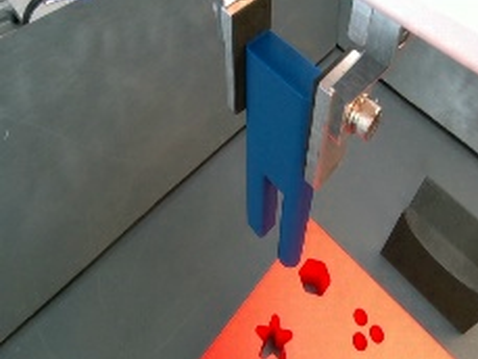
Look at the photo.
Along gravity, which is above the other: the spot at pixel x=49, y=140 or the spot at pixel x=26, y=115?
spot at pixel x=26, y=115

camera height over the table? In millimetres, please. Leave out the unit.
372

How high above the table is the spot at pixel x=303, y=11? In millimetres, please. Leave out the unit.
79

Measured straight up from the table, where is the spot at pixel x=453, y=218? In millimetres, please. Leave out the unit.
24

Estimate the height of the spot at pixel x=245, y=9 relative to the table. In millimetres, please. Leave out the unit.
298

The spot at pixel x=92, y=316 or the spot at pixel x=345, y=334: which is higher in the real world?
spot at pixel x=345, y=334

